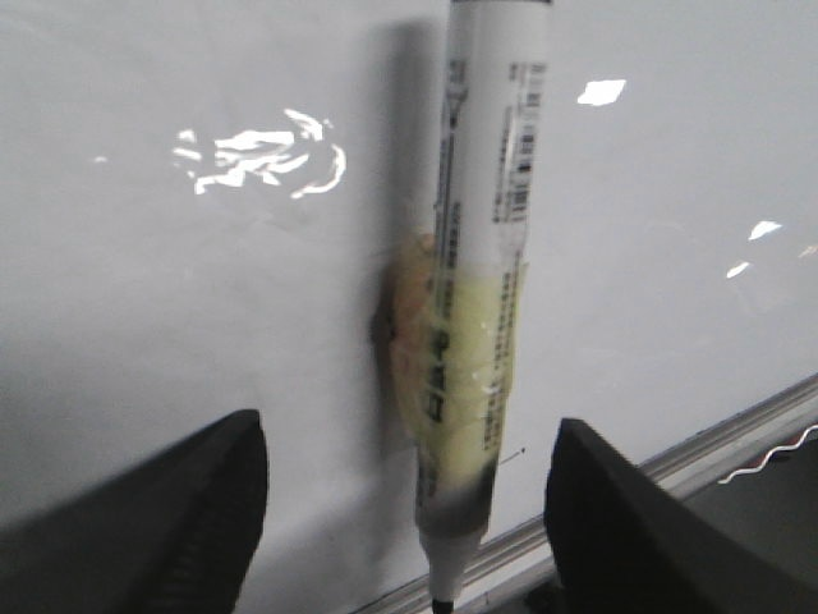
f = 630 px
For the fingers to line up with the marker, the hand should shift 9mm to the right.
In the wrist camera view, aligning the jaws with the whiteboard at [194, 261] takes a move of 36mm to the left and 37mm up.
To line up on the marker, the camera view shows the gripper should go up.
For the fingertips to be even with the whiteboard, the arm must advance 5mm.
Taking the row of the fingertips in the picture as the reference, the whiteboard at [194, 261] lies above it.
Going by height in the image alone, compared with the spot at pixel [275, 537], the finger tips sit higher.
